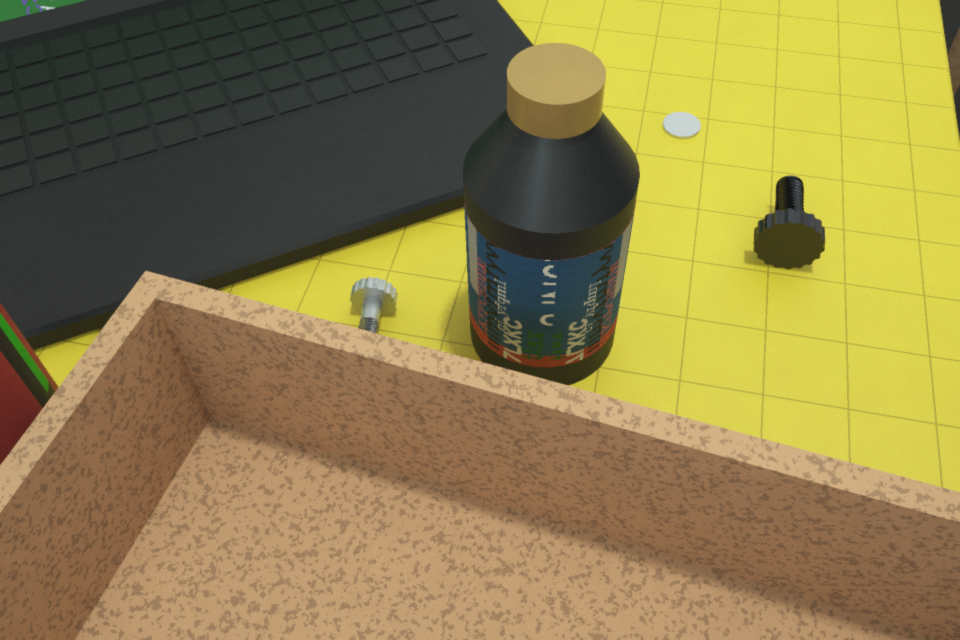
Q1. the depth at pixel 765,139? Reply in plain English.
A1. Judging by eye, pixel 765,139 is 446 mm from the camera.

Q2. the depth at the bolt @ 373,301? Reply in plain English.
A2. Judging by eye, the bolt @ 373,301 is 371 mm from the camera.

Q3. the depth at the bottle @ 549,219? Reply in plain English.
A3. Judging by eye, the bottle @ 549,219 is 288 mm from the camera.

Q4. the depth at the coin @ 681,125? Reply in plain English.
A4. Judging by eye, the coin @ 681,125 is 450 mm from the camera.

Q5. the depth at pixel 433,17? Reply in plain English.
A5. Judging by eye, pixel 433,17 is 491 mm from the camera.

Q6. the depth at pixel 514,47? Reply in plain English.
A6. Judging by eye, pixel 514,47 is 475 mm from the camera.

